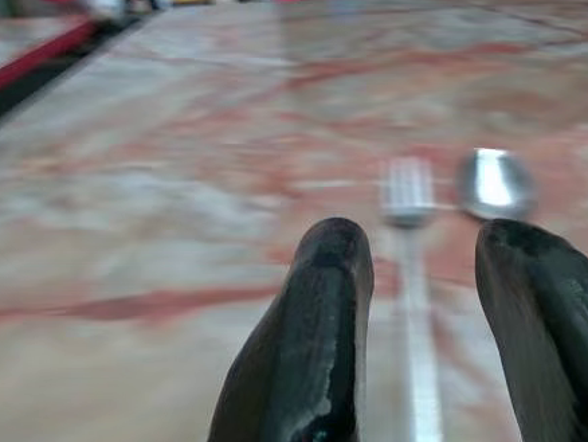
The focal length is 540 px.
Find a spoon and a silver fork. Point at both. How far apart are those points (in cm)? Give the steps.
Spoon: at (496, 180), depth ≈ 28.2 cm
Silver fork: at (410, 290), depth ≈ 23.0 cm
Gap across the image ≈ 6.9 cm
Depth gap = 28.2 - 23.0 = 5.2 cm
Distance = √(gap across the image² + depth gap²) = √(6.9² + 5.2²) = 8.6 cm
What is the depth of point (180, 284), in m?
0.247
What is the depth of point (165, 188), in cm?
32.6
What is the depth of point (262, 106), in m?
0.439
